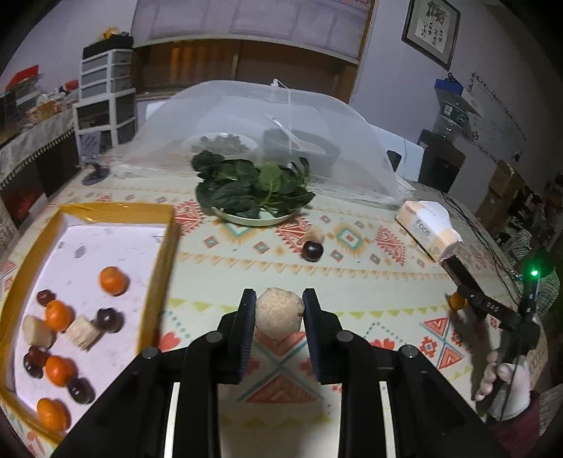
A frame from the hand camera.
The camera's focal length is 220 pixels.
With the yellow-rimmed tray at (x=162, y=268) as zero, what's the depth of the dark plum at (x=312, y=250)?
A: 7.5 centimeters
B: 1.6 centimeters
C: 16.3 centimeters
D: 3.5 centimeters
=> A: 7.5 centimeters
With the surface at (x=216, y=369) as zero, what's the depth of the surface at (x=312, y=395)?
A: 10.3 centimeters
B: 19.5 centimeters
C: 5.4 centimeters
D: 2.9 centimeters
=> A: 10.3 centimeters
With the rough tan round fruit at (x=279, y=314) as zero, what's the depth of the surface at (x=372, y=216)?
A: 11.4 centimeters
B: 19.2 centimeters
C: 6.7 centimeters
D: 32.5 centimeters
=> D: 32.5 centimeters
With the surface at (x=420, y=229) as zero, what's the depth of the surface at (x=123, y=116)?
A: 107.2 centimeters
B: 58.0 centimeters
C: 198.4 centimeters
D: 31.3 centimeters
=> B: 58.0 centimeters
With the surface at (x=413, y=334) as zero, what's the depth of the surface at (x=272, y=78)?
A: 132.8 centimeters
B: 92.3 centimeters
=> B: 92.3 centimeters
Please determine how far apart the dark plum at (x=312, y=250) and the rough tan round fruit at (x=279, y=314) are.
A: 18.8 centimeters
B: 29.5 centimeters
=> A: 18.8 centimeters
